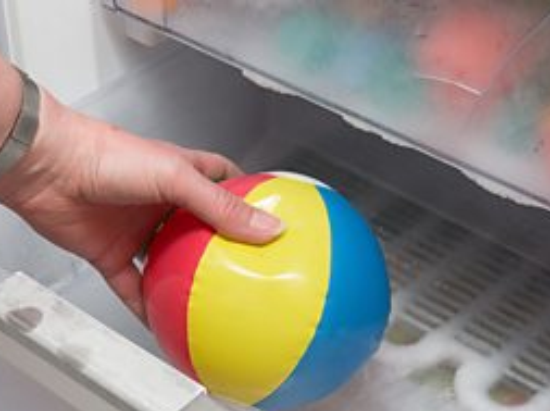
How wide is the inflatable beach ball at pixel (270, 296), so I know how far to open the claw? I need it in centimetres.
12.8 cm
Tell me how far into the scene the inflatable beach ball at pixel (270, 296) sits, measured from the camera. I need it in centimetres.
116.0 cm
